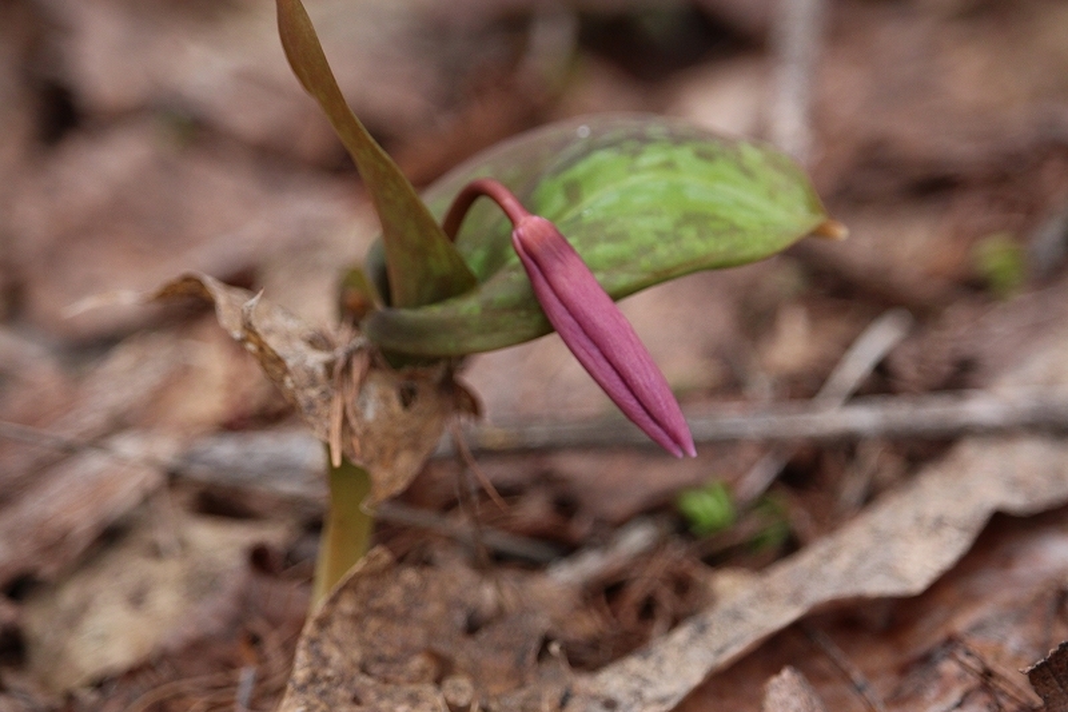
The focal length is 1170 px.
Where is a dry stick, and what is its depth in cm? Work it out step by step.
Location: (832, 393)
Edge pixels: (737, 501), (904, 310)
Span in pixels = sqrt((904 - 737)^2 + (501 - 310)^2) = 254 px
True span: about 5.0 cm
Distance from the camera = focal length * true span / span in pixels = 1170 * 5.0 / 254 = 23.0 cm
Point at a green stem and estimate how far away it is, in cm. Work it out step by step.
Location: (342, 528)
Edge pixels: (314, 608), (357, 466)
Span in pixels = sqrt((357 - 314)^2 + (608 - 466)^2) = 148 px
True span: about 2.2 cm
Distance from the camera = focal length * true span / span in pixels = 1170 * 2.2 / 148 = 17.4 cm
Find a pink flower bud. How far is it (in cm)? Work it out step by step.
Location: (586, 319)
Edge pixels: (479, 181), (693, 456)
Span in pixels = sqrt((693 - 479)^2 + (456 - 181)^2) = 348 px
True span: about 4.3 cm
Distance from the camera = focal length * true span / span in pixels = 1170 * 4.3 / 348 = 14.5 cm
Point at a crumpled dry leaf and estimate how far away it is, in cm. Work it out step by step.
Location: (325, 394)
Edge pixels: (175, 279), (431, 450)
Span in pixels = sqrt((431 - 175)^2 + (450 - 279)^2) = 308 px
True span: about 4.2 cm
Distance from the camera = focal length * true span / span in pixels = 1170 * 4.2 / 308 = 16.0 cm
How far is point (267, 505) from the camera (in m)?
0.227
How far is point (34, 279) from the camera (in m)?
0.322
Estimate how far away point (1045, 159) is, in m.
0.307
